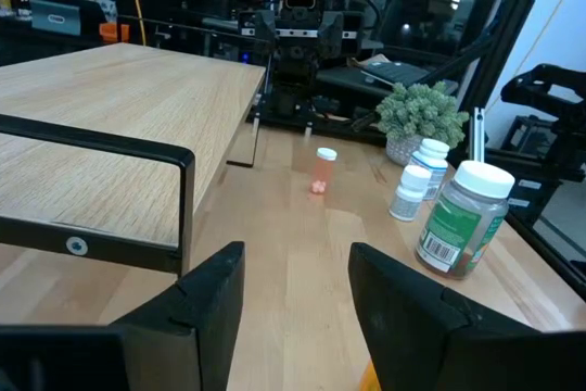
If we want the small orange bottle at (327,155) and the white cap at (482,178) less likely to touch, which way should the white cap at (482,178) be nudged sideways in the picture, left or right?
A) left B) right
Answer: B
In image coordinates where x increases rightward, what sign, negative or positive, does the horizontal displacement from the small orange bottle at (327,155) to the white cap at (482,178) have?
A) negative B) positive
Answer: B
